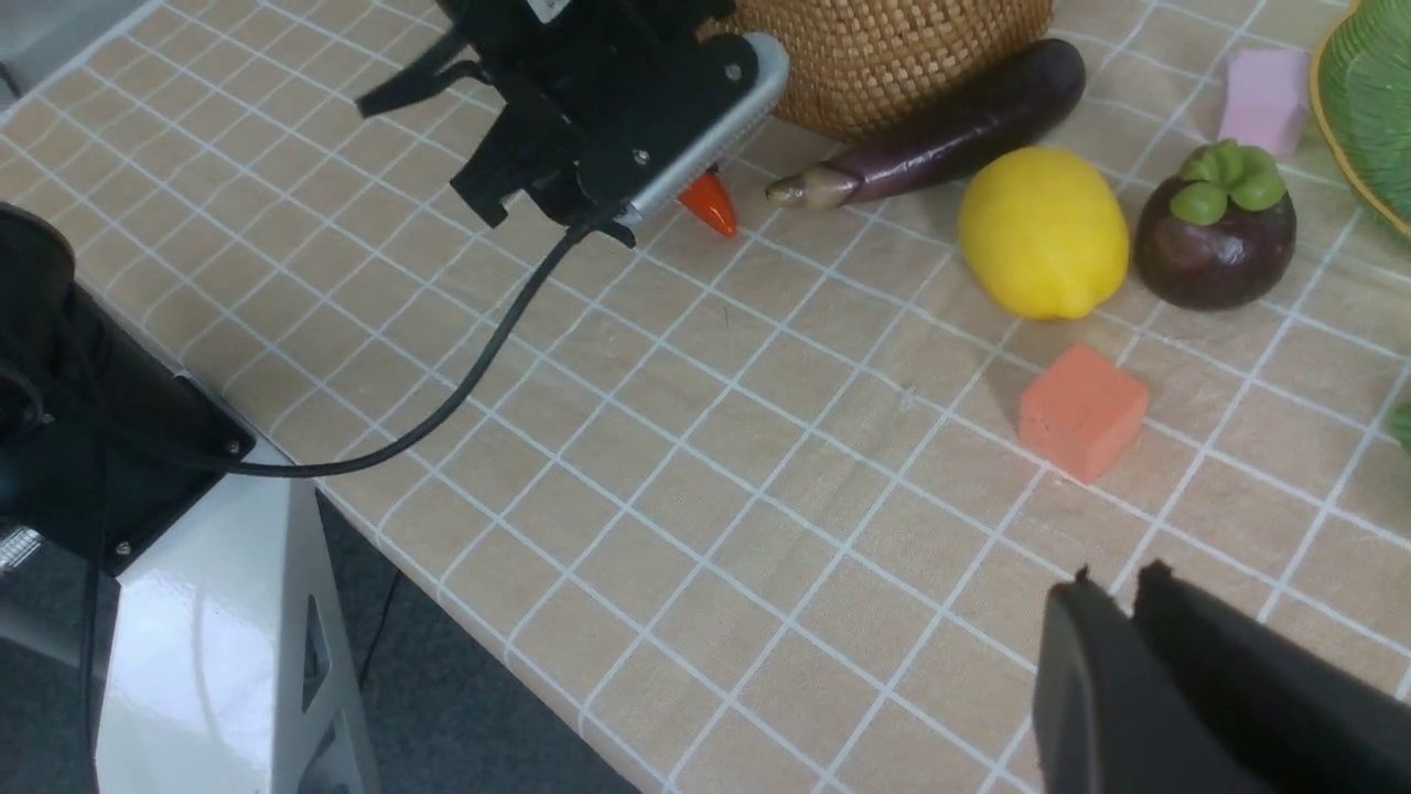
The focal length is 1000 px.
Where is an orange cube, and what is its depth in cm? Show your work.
Position in the image: (1084, 411)
Endpoints: (1051, 461), (1114, 362)
Size in the image = sqrt((1114 - 1051)^2 + (461 - 362)^2) = 117 px
Actual size: about 4.8 cm
Distance = focal length * actual size / size in the image = 1000 * 4.8 / 117 = 41.0 cm
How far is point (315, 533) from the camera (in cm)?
54.3
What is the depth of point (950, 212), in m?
0.514
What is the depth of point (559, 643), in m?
0.433
